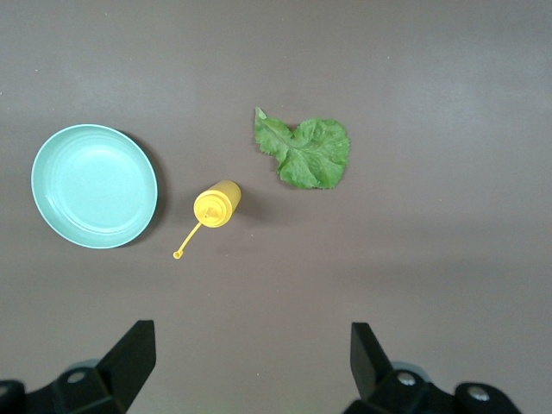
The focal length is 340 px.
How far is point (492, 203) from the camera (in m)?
0.554
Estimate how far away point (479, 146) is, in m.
0.536
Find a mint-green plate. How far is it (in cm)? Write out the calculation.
Pixel: (92, 178)
Edge pixels: (47, 140), (140, 232)
Apparent span = √((140 - 47)² + (232 - 140)²) = 131 px
Real span ≈ 19.9 cm
Depth = focal length · real span / apparent span = 340 · 19.9 / 131 = 51.6 cm
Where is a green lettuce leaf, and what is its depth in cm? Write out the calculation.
Pixel: (311, 153)
Edge pixels: (258, 144), (348, 158)
Apparent span = √((348 - 258)² + (158 - 144)²) = 91 px
Real span ≈ 14.5 cm
Depth = focal length · real span / apparent span = 340 · 14.5 / 91 = 54.2 cm
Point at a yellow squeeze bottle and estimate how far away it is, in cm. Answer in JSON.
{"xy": [216, 204], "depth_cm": 40.0}
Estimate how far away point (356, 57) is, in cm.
51.0
